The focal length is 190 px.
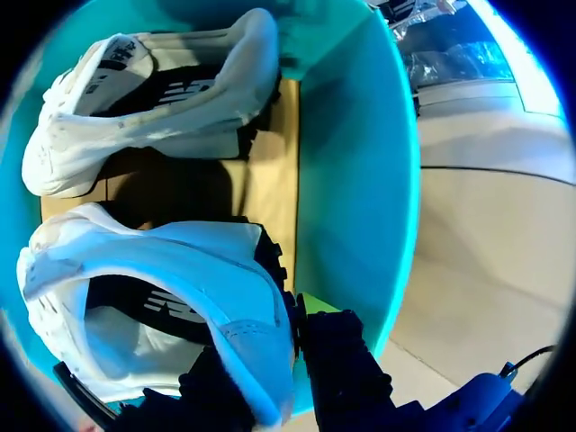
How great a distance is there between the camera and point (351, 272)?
0.417 ft

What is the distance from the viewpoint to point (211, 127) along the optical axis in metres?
0.110

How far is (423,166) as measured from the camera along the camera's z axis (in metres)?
1.030

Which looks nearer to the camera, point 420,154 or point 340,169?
point 340,169

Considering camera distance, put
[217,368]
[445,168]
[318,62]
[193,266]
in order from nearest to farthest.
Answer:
[217,368], [193,266], [318,62], [445,168]

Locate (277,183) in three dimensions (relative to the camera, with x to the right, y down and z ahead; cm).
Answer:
(-0.9, -3.9, 19.5)

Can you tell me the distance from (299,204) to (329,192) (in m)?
0.057

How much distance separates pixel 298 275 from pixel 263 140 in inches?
5.94

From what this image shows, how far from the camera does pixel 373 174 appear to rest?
0.348ft

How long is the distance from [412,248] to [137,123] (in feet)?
0.539

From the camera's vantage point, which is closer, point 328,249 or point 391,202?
point 391,202

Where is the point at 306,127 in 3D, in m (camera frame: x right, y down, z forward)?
(0.021, -0.096, 0.178)

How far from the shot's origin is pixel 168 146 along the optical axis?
0.413 ft

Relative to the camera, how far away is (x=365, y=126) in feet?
0.346

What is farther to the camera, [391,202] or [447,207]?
[447,207]

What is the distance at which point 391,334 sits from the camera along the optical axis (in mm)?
1356

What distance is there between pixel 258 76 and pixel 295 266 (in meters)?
0.190

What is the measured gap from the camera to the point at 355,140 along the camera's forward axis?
11.8cm

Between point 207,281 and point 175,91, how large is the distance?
14.5cm

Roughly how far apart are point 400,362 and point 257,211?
1.781 m

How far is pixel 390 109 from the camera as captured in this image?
8.4 centimetres

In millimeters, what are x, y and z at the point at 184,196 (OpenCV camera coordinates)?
(-97, -23, 163)

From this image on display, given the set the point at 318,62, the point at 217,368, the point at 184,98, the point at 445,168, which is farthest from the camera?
the point at 445,168
